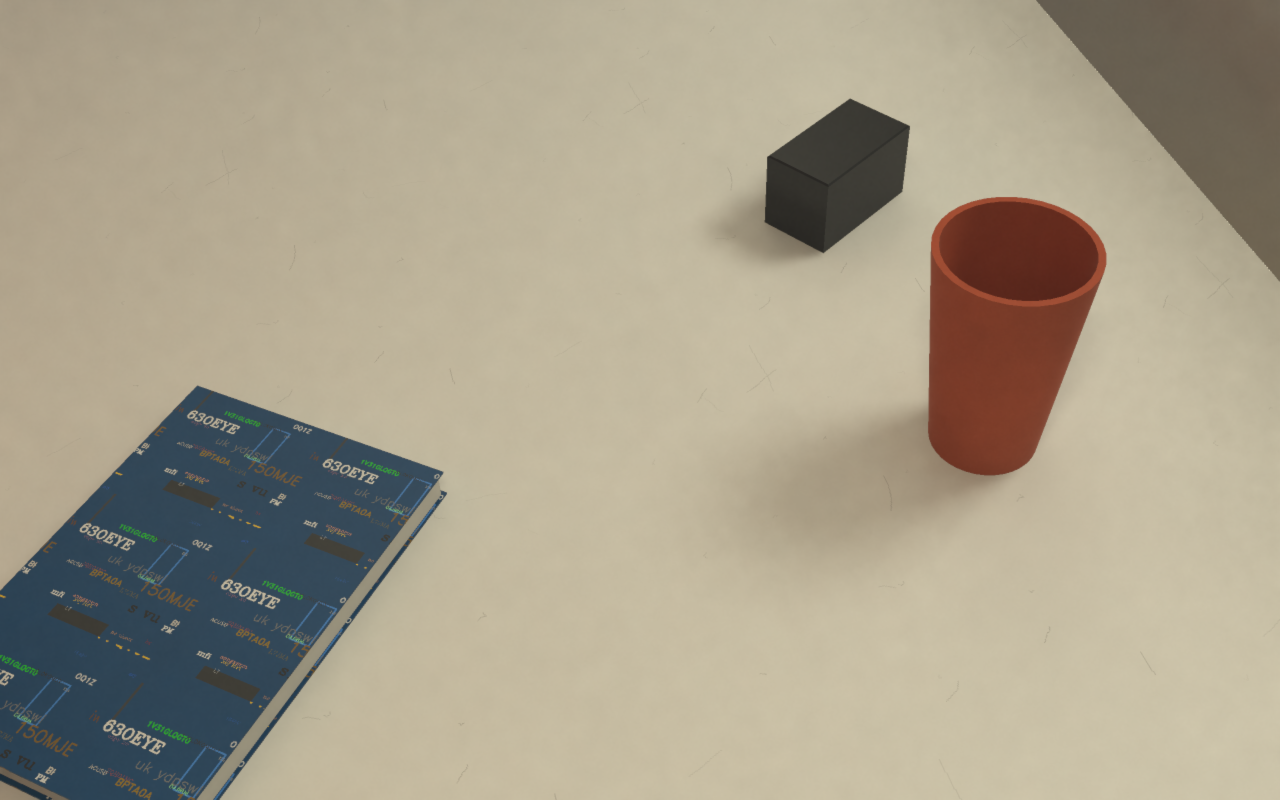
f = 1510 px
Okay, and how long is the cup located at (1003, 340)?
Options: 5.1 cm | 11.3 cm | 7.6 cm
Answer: 11.3 cm
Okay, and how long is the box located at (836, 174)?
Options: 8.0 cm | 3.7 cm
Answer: 8.0 cm
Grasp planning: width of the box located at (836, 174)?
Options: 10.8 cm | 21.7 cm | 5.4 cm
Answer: 5.4 cm
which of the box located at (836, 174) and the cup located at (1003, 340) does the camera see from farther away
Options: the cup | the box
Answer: the box
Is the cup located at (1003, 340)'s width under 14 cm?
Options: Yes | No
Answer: Yes
